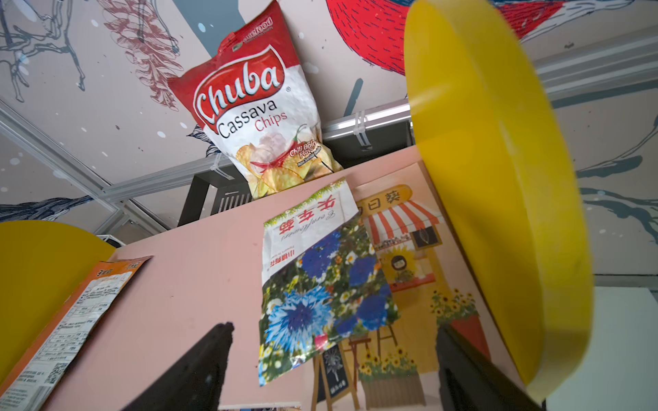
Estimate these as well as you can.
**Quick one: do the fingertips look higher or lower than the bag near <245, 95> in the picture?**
lower

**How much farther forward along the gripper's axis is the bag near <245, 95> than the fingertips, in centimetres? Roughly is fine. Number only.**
25

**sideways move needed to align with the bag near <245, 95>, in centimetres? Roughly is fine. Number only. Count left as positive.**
11

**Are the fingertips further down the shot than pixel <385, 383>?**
no

